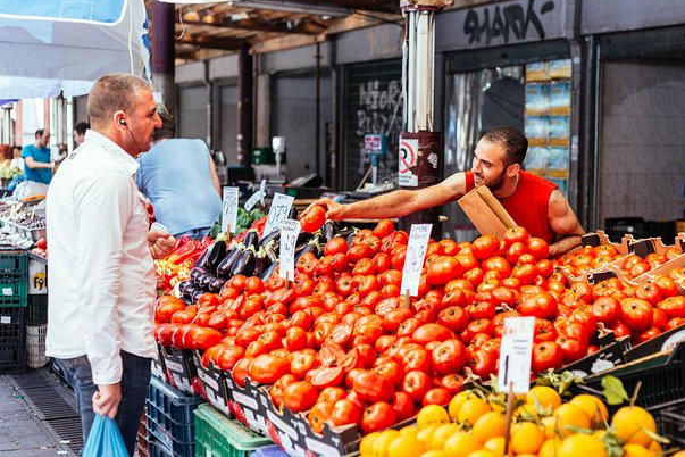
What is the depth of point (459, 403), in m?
2.629
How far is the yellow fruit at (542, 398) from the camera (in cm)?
253.1
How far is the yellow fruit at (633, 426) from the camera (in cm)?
223.0
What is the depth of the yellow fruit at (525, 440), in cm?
224.6
